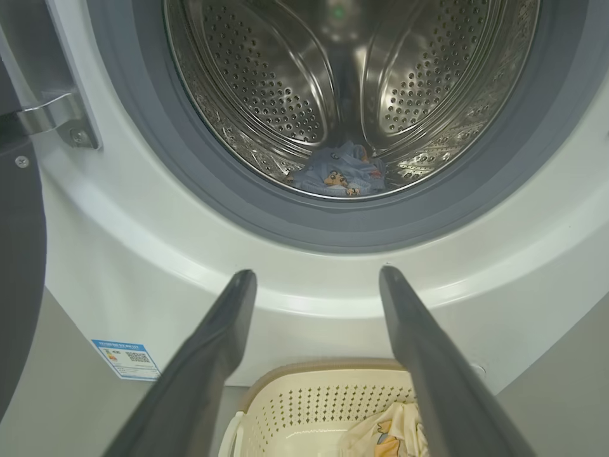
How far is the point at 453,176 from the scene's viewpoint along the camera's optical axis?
0.273 metres

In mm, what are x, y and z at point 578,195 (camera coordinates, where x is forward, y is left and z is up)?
(237, -224, 27)

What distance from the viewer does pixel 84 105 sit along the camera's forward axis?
8.13 inches

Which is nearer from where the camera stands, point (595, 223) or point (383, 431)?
point (595, 223)

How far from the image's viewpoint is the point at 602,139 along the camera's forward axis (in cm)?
20.6

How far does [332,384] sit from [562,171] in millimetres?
341

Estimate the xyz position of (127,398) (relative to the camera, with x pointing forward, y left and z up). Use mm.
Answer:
(469, 256, -247)

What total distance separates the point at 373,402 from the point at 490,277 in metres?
0.246

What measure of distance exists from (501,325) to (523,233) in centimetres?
13.1

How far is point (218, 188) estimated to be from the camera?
10.21 inches

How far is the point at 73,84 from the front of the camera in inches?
7.65

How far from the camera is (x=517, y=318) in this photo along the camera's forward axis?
1.086 feet

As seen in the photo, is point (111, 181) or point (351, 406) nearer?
point (111, 181)

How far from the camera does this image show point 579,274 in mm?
279

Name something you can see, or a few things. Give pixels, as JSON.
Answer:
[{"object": "drum", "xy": [351, 93]}]

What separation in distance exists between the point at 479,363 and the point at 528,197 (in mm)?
263

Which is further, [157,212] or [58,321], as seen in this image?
[58,321]

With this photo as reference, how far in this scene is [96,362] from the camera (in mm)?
506
